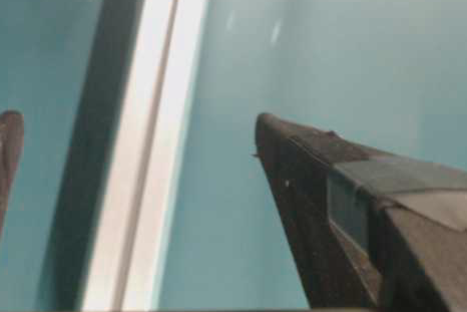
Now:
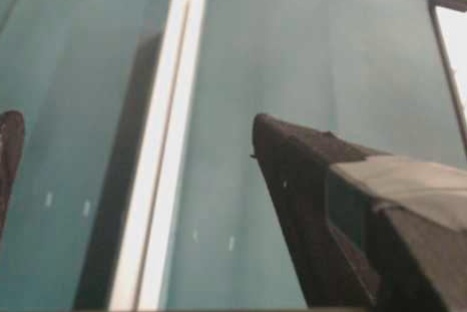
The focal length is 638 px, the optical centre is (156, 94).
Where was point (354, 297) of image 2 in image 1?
on the gripper
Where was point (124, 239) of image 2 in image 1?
[138, 48]
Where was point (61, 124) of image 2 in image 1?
out of view
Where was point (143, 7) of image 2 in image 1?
out of view
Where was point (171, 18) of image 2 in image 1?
out of view
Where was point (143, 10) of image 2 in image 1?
out of view
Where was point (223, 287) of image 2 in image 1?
[262, 107]
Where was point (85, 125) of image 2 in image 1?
out of view
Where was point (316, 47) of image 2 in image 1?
out of view
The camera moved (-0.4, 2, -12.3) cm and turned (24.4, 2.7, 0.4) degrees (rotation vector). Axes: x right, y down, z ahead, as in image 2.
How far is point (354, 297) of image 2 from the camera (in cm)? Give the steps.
Same point in image 1: it moves with the camera, so can't triangulate
Depth ≈ 11.7 cm
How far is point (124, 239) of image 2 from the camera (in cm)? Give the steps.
Same point in image 1: (138, 48)
Lens distortion: small
Without the rotation = (138, 48) rotated by (-24.4, -2.7, -0.4) degrees = (106, 330)
Parallax in y = 330 - 239 = 91 px
Pixels from centre = 330 - 94 = 236 px
Depth = (focal length × move down - pixels from centre × move ahead) / parallax = (638 × 2 - 236 × (-12.3)) / 91 = (1276 - (-2902.8)) / 91 = 4178.8 / 91 = 45.9 cm
